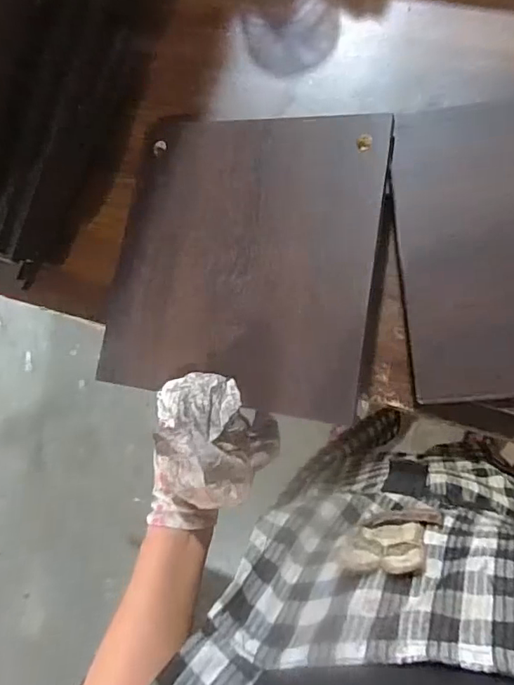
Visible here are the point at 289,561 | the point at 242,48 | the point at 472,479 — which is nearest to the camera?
the point at 289,561

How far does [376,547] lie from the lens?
0.267 metres

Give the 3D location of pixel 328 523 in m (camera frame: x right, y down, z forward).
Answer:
(0.046, 0.111, 0.320)

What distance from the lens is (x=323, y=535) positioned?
31.2 centimetres

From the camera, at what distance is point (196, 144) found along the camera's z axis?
527 mm

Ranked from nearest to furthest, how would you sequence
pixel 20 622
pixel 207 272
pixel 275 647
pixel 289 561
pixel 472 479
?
pixel 275 647
pixel 289 561
pixel 472 479
pixel 207 272
pixel 20 622

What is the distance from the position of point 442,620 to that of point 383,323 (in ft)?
1.007

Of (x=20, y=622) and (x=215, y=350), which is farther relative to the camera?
(x=20, y=622)

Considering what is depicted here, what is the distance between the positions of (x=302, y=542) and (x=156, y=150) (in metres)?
0.426

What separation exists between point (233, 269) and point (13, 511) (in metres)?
1.304

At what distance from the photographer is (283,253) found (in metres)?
0.459

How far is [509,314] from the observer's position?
0.447m

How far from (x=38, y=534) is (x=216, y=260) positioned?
1250mm

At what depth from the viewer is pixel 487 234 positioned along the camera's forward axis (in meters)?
0.451

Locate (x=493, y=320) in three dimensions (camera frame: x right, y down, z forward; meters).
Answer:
(0.220, -0.022, 0.453)

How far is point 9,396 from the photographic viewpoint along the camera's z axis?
147.2cm

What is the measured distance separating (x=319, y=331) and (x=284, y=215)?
11.7 centimetres

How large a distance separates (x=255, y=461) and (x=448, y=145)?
35.2cm

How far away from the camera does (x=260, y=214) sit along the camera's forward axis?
18.67 inches

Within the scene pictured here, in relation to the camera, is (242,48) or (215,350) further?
(242,48)

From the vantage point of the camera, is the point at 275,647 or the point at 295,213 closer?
the point at 275,647

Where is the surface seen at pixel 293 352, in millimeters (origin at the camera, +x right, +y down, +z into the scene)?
(34, 7, 444)

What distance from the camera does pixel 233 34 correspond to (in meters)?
0.545
